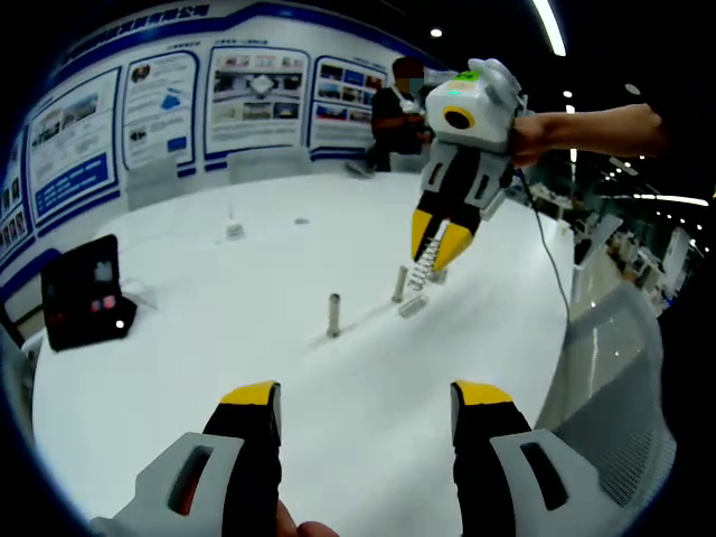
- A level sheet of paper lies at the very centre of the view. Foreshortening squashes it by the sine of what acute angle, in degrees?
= 32
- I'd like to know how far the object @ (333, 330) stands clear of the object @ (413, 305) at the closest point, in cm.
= 10
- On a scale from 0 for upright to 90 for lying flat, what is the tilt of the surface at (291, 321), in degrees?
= 90
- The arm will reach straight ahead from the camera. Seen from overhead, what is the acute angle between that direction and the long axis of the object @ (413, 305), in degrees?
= 45
